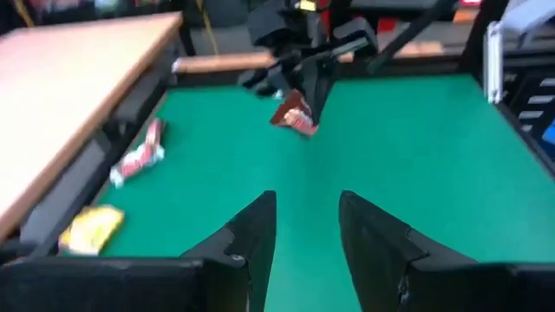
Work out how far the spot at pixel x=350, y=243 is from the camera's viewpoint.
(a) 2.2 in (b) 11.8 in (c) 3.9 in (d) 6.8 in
c
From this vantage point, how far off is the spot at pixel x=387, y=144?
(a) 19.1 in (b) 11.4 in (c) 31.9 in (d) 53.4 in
a
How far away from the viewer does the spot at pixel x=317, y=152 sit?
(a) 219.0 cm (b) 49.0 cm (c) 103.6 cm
b
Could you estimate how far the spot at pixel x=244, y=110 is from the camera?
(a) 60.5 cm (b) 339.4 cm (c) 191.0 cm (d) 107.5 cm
a
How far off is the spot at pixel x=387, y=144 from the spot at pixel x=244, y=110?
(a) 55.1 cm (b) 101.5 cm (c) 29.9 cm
c
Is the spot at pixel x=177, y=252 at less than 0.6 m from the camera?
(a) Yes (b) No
a
